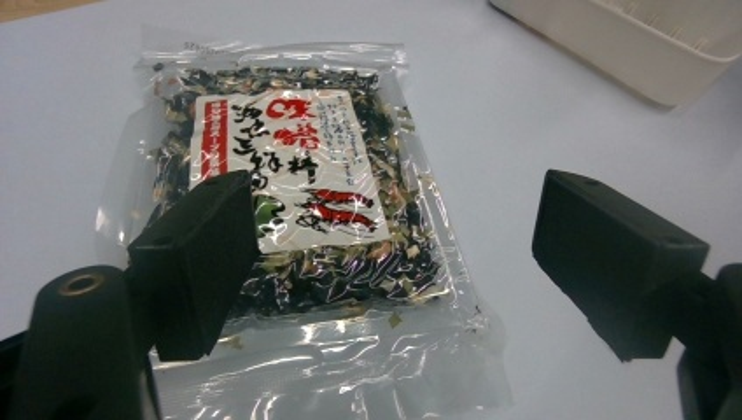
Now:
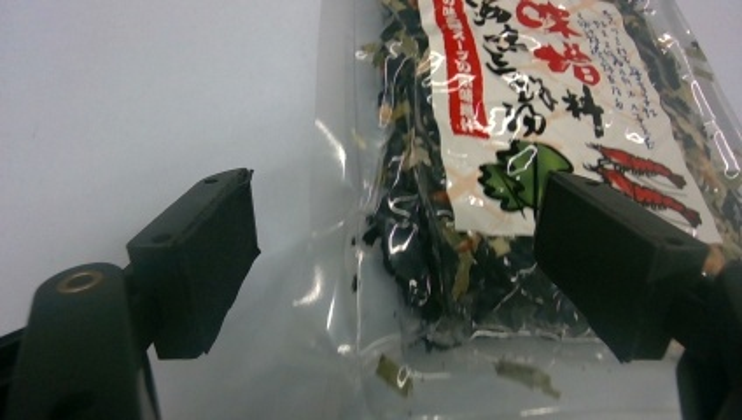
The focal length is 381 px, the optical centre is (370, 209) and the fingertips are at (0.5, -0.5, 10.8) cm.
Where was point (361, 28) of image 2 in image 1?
[152, 139]
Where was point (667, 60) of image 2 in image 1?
[385, 122]
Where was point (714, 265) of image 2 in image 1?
[380, 253]
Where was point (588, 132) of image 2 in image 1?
[303, 181]
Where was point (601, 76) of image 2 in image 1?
[321, 142]
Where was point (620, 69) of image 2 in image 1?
[338, 135]
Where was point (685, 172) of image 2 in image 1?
[375, 196]
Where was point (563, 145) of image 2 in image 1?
[280, 193]
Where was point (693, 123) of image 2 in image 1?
[391, 163]
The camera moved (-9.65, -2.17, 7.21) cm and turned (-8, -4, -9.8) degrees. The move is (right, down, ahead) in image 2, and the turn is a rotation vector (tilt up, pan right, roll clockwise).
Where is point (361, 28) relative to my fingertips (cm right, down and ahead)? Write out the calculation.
In image 1: (152, 139)
Lens distortion: small
Corrected for the turn = (152, 139) rotated by (8, 4, 9.8) degrees = (197, 51)
Disparity in x = 197 - 361 = -164 px
Pixels from centre = 197 - 370 = -173 px
Depth = (focal length × move right - pixels from centre × move ahead) / disparity = (381 × (-9.65) - (-173) × 7.21) / (-164) = (-3676.65 - (-1247.33)) / (-164) = -2429.32 / (-164) = 14.8 cm
Right of the camera = (x - centre x) × depth / focal length = (361 - 370) × 14.8 / 381 = -0.3 cm
Down from the camera = (y - centre y) × depth / focal length = (28 - 209) × 14.8 / 381 = -7.0 cm
From the fingertips = (right, down, depth) - fingertips = (-0.3, -7.0, 14.8) - (0.5, -0.5, 10.8) = (-0.8, -6.5, 4.0) cm
Between the fingers? no
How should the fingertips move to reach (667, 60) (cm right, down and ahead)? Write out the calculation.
In image 1: (385, 122)
Lens distortion: small
Corrected for the turn = (385, 122) rotated by (8, 4, 9.8) degrees = (433, 70)
Disparity in x = 433 - 667 = -234 px
Pixels from centre = 433 - 370 = 63 px
Depth = (focal length × move right - pixels from centre × move ahead) / disparity = (381 × (-9.65) - 63 × 7.21) / (-234) = (-3676.65 - 454.23) / (-234) = -4130.88 / (-234) = 17.7 cm
Right of the camera ≈ 14.0 cm
Down from the camera ≈ -7.0 cm
From the fingertips = (right, down, depth) - fingertips = (14.0, -7.0, 17.7) - (0.5, -0.5, 10.8) = (13.5, -6.5, 6.9) cm
Between the fingers? no
